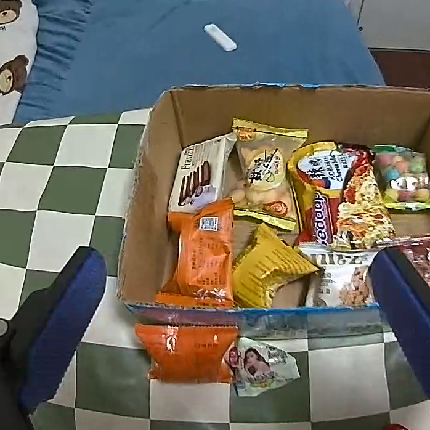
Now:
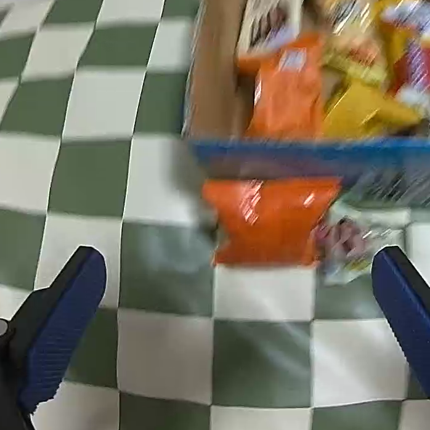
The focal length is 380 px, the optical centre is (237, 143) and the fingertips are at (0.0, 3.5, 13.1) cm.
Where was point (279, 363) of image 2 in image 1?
out of view
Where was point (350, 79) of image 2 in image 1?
[260, 232]
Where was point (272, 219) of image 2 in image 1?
[188, 352]
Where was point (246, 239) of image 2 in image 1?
[170, 364]
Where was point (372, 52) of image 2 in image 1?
[284, 204]
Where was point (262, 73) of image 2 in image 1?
[183, 234]
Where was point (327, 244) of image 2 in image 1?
[238, 366]
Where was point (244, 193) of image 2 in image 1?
[165, 334]
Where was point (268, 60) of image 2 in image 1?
[190, 220]
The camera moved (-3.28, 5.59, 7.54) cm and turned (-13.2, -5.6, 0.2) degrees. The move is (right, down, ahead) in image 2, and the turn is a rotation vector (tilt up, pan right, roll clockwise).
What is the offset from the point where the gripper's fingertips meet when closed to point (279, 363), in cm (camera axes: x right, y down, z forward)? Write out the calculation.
Same point in image 1: out of view, so can't triangulate
Depth: about 24.7 cm
Right of the camera: about 3.1 cm
Down from the camera: about 16.3 cm
From the fingertips = (right, down, depth) - fingertips = (3.1, 16.3, 24.7) - (0.0, 3.5, 13.1) = (3.1, 12.8, 11.6) cm
Between the fingers? no
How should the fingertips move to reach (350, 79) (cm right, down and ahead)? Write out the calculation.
Same point in image 1: (260, 232)
Lens distortion: too large to triangulate
Depth: about 32.0 cm
Right of the camera: about 9.9 cm
Down from the camera: about -5.6 cm
From the fingertips = (right, down, depth) - fingertips = (9.9, -5.6, 32.0) - (0.0, 3.5, 13.1) = (9.9, -9.1, 18.9) cm
Between the fingers? no
